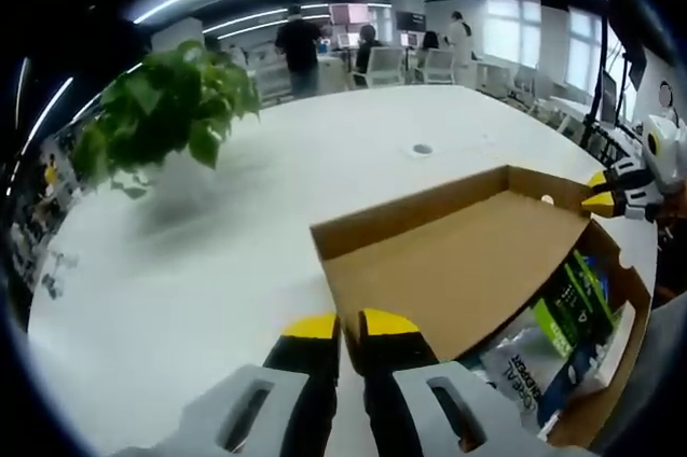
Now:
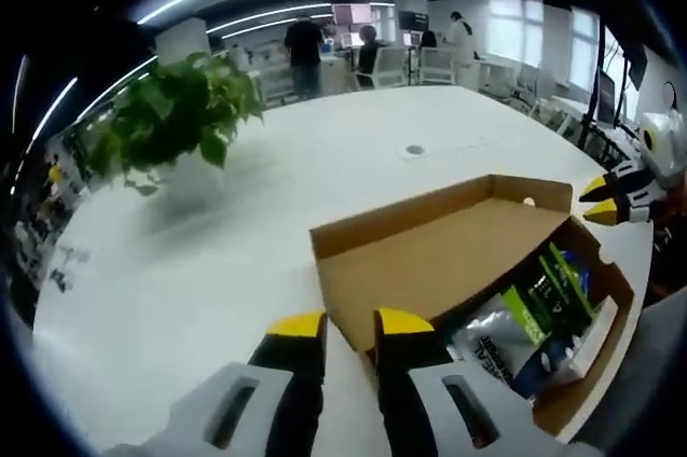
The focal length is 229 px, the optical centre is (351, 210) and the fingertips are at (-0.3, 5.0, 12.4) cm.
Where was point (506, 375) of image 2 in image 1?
[535, 393]
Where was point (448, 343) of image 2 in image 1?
[474, 363]
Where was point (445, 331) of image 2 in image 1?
[474, 352]
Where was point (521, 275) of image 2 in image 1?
[549, 286]
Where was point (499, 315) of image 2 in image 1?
[529, 331]
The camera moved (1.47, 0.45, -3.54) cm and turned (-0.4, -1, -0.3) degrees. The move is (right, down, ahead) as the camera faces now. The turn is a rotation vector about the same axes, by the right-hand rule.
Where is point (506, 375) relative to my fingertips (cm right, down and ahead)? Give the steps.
Same point in image 1: (535, 393)
Lens distortion: too large to triangulate
Depth: about 12.4 cm
Right of the camera: about 13.6 cm
Down from the camera: about 14.4 cm
Offset = (right, down, depth) - fingertips = (13.6, 14.4, 12.4) - (-0.3, 5.0, 12.4) = (13.9, 9.4, 0.0) cm
Between the fingers? no
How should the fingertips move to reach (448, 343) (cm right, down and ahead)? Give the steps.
Same point in image 1: (474, 363)
Lens distortion: too large to triangulate
Depth: about 16.0 cm
Right of the camera: about 8.3 cm
Down from the camera: about 11.4 cm
Offset = (right, down, depth) - fingertips = (8.3, 11.4, 16.0) - (-0.3, 5.0, 12.4) = (8.6, 6.4, 3.6) cm
Between the fingers? no
